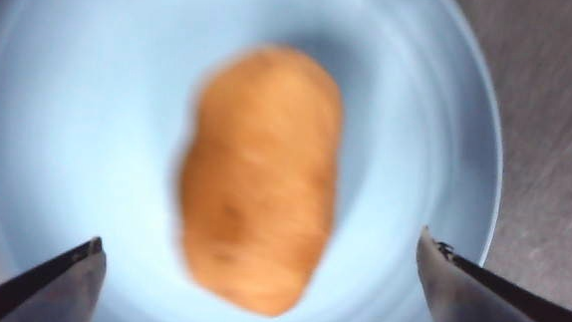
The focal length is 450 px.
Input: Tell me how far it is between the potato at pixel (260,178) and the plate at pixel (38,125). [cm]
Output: ~10.5 cm
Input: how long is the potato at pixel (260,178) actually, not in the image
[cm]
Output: ~9.3 cm
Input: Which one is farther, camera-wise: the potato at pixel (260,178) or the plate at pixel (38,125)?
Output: the plate
